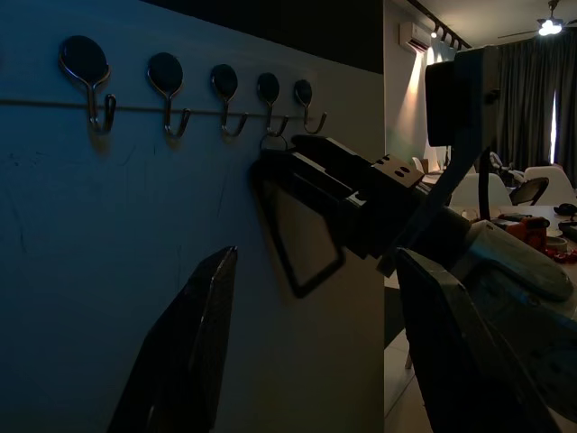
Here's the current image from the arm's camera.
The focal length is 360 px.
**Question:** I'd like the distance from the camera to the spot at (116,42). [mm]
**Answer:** Depth: 173 mm.

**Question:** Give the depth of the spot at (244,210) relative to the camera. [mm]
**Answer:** 246 mm or so.

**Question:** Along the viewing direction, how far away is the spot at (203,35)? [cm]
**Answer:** Its depth is about 21.5 cm.

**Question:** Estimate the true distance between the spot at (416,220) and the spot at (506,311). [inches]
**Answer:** Best guess: 2.6 in.

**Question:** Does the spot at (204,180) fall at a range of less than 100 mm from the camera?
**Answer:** no

